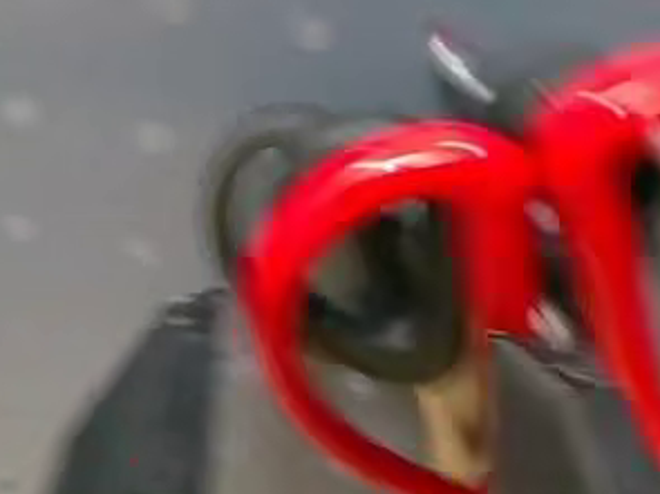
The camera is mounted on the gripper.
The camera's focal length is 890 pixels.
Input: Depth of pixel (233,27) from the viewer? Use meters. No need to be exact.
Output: 0.15
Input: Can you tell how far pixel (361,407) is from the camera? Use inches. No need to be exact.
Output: 7
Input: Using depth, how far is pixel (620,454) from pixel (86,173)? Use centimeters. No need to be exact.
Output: 11
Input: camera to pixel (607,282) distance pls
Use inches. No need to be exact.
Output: 4
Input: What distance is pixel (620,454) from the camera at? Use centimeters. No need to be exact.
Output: 8
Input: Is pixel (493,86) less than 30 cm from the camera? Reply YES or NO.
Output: YES.
